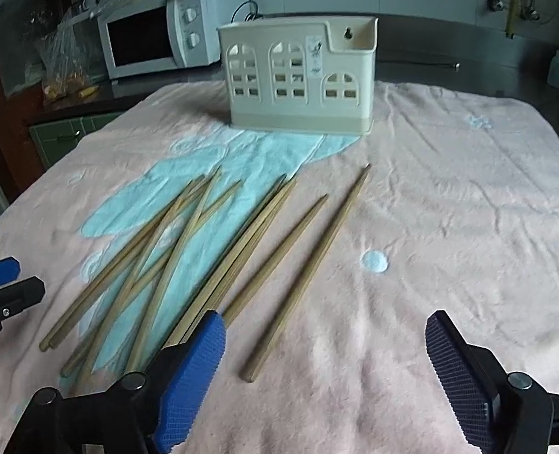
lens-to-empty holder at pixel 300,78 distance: 14.4 inches
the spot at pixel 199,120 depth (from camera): 19.1 inches
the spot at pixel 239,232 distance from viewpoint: 10.7 inches
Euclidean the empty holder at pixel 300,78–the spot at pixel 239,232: 8.2 inches
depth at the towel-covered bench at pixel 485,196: 10.7 inches
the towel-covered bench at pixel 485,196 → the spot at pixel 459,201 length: 1.2 inches
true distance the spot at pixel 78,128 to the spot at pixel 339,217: 39.8 inches
